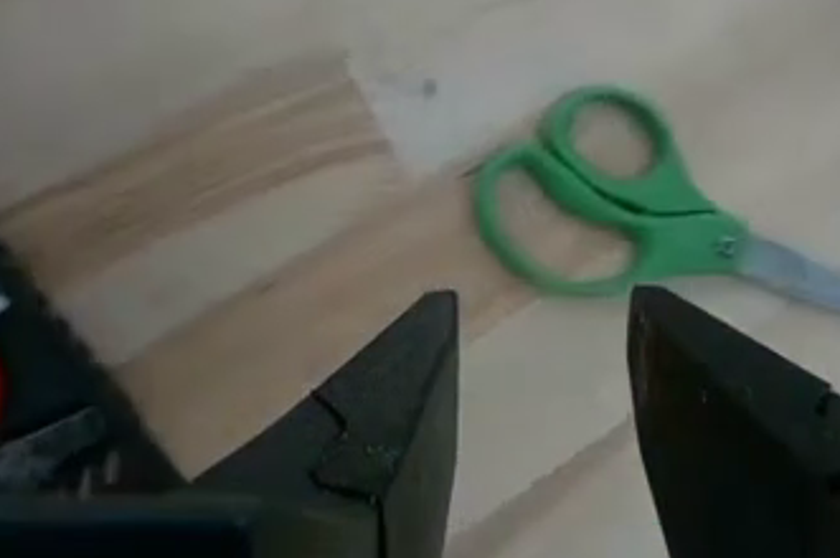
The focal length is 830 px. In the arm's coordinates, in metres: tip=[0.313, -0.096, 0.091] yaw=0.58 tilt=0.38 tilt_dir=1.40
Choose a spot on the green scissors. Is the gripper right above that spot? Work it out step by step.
Green scissors: pixel (686, 234)
Going straight down, the gripper lands at: (407, 226)
Gap right in the image ≈ 0.076 m
Gap up in the image ≈ -0.006 m
Image right, in the arm's axes = (cos(yaw), sin(yaw)) = (cos(0.58), sin(0.58)) = (0.836, 0.548)
Image up, in the arm's axes = (-sin(yaw), cos(yaw)) = (-0.548, 0.836)
Move = gap right · image right + gap up · image up = 0.076 · (0.836, 0.548) + (-0.006) · (-0.548, 0.836) = (0.067, 0.037) m
New position = tip + move = (0.313, -0.096) + (0.067, 0.037) = (0.380, -0.059) m
Length of the move = √(0.067² + 0.037²) = 0.077 m
Lined up (within 0.02 m)? 0.077 ≥ 0.02, so no
